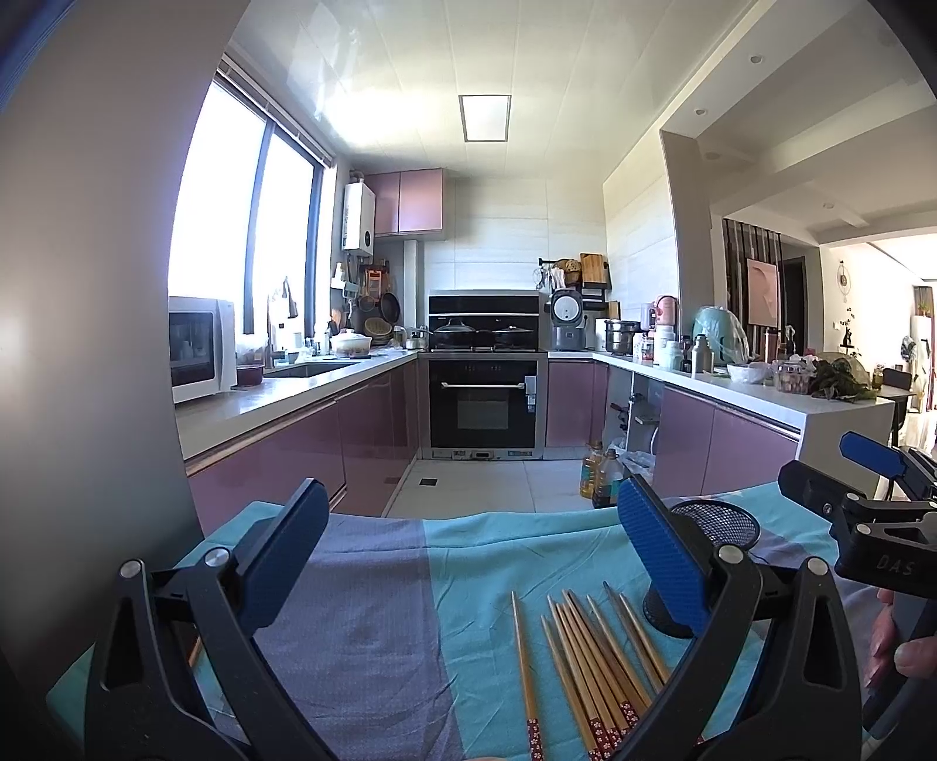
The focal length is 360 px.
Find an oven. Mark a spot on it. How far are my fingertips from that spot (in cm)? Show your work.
Where the fingertips would meet: at (471, 473), depth: about 13.1 cm
Oven: at (486, 400), depth: about 251.6 cm
Forward = object depth - fingertip depth = 251.6 - 13.1 = 238.5 cm
Right of the fingertips: about 9.6 cm
Down from the fingertips: about 11.1 cm
Distance = sqrt(forward^2 + right^2 + down^2) = sqrt(238.5^2 + 9.6^2 + 11.1^2) = 239.0 cm
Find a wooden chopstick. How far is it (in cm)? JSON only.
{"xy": [561, 667], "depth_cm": 19.3}
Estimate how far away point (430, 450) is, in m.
2.58
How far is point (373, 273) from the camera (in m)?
2.76
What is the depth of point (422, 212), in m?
2.62
